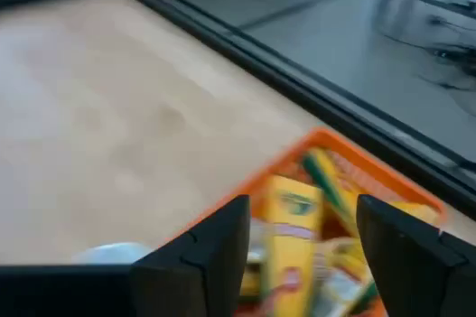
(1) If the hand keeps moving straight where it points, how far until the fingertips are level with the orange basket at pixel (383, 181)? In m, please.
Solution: I'd say 0.104 meters.
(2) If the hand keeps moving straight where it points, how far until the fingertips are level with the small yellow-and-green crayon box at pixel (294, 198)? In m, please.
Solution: I'd say 0.073 meters.
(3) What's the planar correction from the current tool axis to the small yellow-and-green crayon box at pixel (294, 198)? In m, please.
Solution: Move 0.002 meters to the right and 0.037 meters down.
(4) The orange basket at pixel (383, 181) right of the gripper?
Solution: yes
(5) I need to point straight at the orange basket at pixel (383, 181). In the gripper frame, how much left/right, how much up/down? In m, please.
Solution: To center the orange basket at pixel (383, 181) on the tool axis, the gripper moves 0.071 meters to the right and 0.040 meters down.
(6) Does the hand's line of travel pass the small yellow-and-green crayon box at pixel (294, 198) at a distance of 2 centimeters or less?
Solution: no
